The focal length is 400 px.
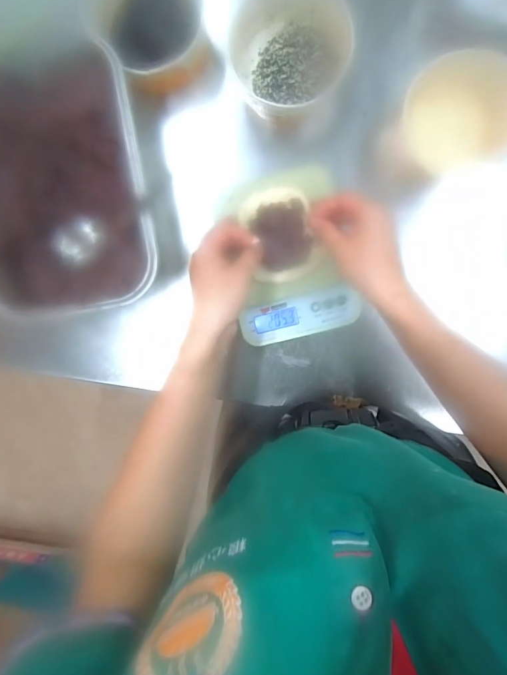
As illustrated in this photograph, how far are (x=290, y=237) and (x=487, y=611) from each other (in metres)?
0.356

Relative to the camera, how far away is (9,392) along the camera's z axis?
150.3 centimetres

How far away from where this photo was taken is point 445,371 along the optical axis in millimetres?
349

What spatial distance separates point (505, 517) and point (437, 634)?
0.059 m

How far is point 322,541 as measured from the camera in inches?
8.41

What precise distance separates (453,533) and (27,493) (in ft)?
5.430

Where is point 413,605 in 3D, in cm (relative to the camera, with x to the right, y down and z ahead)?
(7.2, 12.0, 18.6)

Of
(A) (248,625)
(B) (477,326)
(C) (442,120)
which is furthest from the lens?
(B) (477,326)

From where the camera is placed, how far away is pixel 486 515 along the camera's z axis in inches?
7.50

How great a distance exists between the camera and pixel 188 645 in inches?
7.27

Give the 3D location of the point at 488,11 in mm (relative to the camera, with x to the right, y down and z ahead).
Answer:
(260, -361, 418)

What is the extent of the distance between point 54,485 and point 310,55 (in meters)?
1.601

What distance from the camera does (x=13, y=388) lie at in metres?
1.510

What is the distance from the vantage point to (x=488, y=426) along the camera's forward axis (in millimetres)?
337

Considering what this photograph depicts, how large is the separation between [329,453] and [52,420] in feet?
4.959

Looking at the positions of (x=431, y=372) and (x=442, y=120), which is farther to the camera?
(x=442, y=120)

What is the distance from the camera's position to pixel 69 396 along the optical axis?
62.01 inches

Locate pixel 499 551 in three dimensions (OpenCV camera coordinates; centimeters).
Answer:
(10.8, 9.3, 17.9)

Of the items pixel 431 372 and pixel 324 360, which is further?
pixel 324 360

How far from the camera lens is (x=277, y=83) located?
451mm

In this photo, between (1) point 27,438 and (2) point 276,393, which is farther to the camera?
(1) point 27,438

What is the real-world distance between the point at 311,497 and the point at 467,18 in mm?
529

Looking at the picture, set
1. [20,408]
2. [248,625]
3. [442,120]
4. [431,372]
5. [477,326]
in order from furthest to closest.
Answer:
[20,408]
[477,326]
[442,120]
[431,372]
[248,625]
